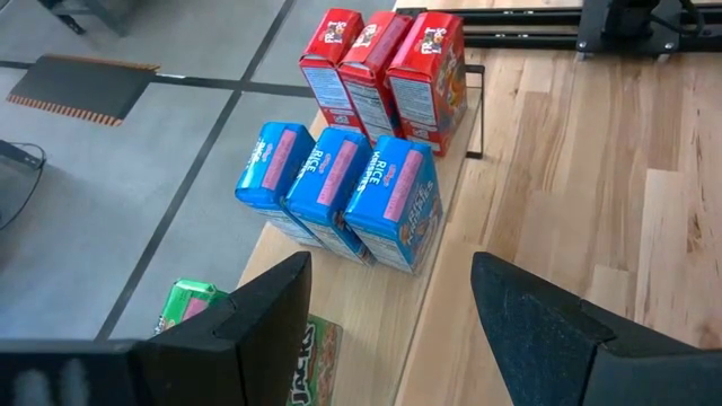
Input: Along the viewing direction, how far away is point 244,70? In cm, please.
Output: 221 cm
Input: Estimate how far from the lens point 94,200 is. In cm, please.
Output: 209 cm
Input: Point 520,177 — depth? In cm, please.
Output: 52 cm
Input: Checking: how far is point 111,266 from point 94,200? In cm, please.
Output: 51 cm
